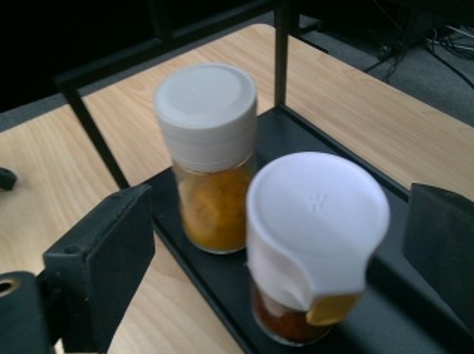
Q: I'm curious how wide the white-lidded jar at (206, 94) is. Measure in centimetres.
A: Around 4.6 centimetres across.
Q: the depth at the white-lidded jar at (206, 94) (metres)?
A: That's 0.174 metres.
